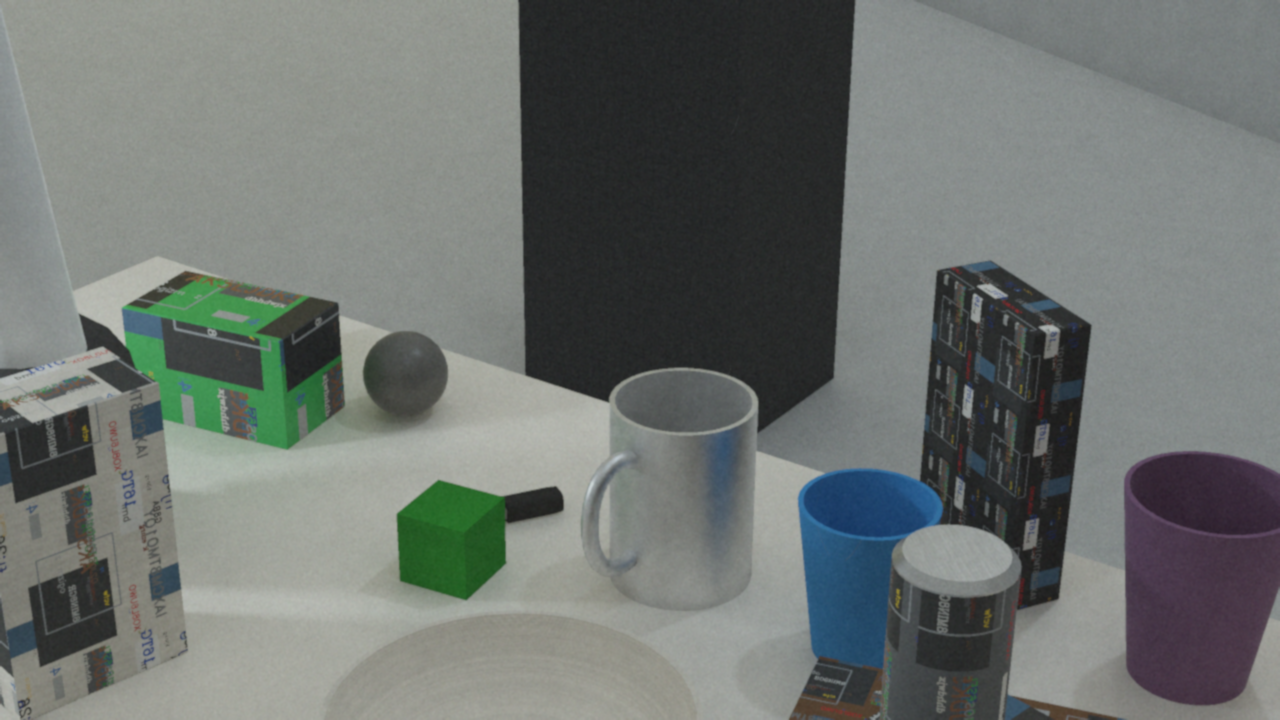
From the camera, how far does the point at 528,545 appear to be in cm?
115.5

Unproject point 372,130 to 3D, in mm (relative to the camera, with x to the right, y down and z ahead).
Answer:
(-579, -497, 4223)

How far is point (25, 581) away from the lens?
0.966m

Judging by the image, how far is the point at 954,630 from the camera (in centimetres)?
79.1

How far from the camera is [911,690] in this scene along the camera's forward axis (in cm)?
81.1

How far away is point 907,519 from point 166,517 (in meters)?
0.392

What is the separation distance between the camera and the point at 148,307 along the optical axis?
4.168 feet

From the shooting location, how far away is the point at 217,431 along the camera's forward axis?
1.278 metres

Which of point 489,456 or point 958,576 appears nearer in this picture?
point 958,576

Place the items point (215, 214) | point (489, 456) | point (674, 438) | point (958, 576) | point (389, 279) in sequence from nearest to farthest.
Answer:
point (958, 576) < point (674, 438) < point (489, 456) < point (389, 279) < point (215, 214)

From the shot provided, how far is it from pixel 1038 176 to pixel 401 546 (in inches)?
121.36

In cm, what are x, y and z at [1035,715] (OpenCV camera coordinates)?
(18.8, 16.9, 92.9)

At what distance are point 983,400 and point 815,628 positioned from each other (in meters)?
0.158

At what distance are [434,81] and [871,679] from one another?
3.694m

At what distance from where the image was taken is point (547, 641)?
1003mm

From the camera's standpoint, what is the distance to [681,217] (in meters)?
2.793

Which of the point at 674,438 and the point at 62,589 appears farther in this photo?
the point at 674,438
